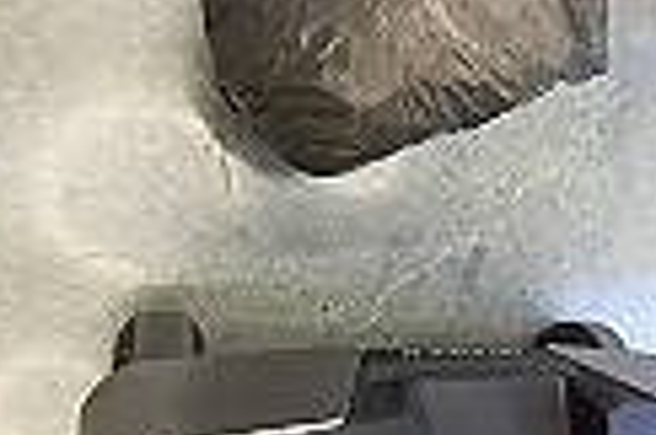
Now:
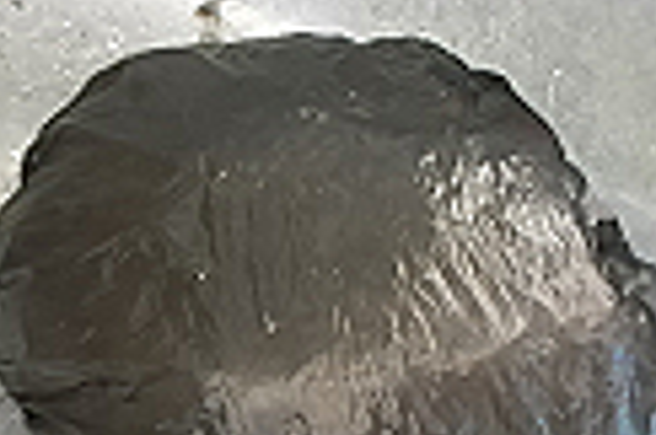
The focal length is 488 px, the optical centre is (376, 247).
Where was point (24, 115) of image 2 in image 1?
out of view
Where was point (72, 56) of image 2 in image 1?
out of view
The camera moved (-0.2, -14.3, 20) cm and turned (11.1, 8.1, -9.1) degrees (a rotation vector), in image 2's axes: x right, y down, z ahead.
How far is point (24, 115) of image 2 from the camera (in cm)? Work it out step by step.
In image 1: out of view, so can't triangulate
Estimated depth ~ 33.0 cm
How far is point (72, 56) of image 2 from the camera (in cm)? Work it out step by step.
In image 1: out of view, so can't triangulate
Estimated depth ~ 34.2 cm
